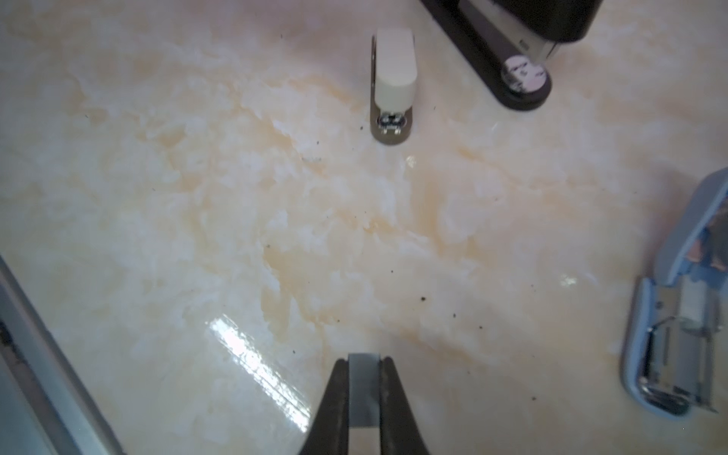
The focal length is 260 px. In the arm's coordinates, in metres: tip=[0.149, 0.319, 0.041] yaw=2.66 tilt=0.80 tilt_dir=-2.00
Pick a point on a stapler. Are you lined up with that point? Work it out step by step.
Stapler: pixel (506, 35)
Where the gripper would land if lowered vertically: (359, 373)
Offset right in the image ≈ 0.093 m
Offset up in the image ≈ 0.178 m
Image right, in the arm's axes = (cos(yaw), sin(yaw)) = (cos(2.66), sin(2.66)) = (-0.886, 0.463)
Image up, in the arm's axes = (-sin(yaw), cos(yaw)) = (-0.463, -0.886)
Move = offset right × image right + offset up × image up = 0.093 × (-0.886, 0.463) + 0.178 × (-0.463, -0.886) = (-0.165, -0.115) m
New position = tip + move = (0.149, 0.319) + (-0.165, -0.115) = (-0.016, 0.204) m
Length of the move = √((-0.165)² + (-0.115)²) = 0.201 m
Lined up (within 0.02 m)? 0.201 ≥ 0.02, so no
